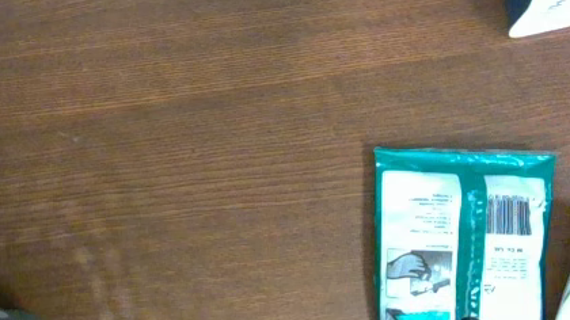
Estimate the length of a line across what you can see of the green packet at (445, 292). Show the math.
Actual size ≈ 12.9 cm
Edges: (376, 290), (542, 295)
Size in the image = √((542 − 376)² + (295 − 290)²) = 166 px
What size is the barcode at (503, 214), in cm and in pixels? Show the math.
Actual size ≈ 3.3 cm
Edges: (487, 214), (529, 216)
Size in the image = √((529 − 487)² + (216 − 214)²) = 42 px
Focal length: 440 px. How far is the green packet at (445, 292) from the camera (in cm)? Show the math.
Distance = focal length × actual size ÷ size in the image = 440 × 12.9 ÷ 166 = 34.2 cm
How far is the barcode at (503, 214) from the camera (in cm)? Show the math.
Distance = focal length × actual size ÷ size in the image = 440 × 3.3 ÷ 42 = 34.6 cm
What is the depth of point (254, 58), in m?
0.381
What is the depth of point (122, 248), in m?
0.381
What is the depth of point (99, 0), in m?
0.391
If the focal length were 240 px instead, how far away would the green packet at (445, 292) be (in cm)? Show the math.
Distance = focal length × actual size ÷ size in the image = 240 × 12.9 ÷ 166 = 18.7 cm
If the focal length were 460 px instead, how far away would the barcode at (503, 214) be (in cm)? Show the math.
Distance = focal length × actual size ÷ size in the image = 460 × 3.3 ÷ 42 = 36.1 cm
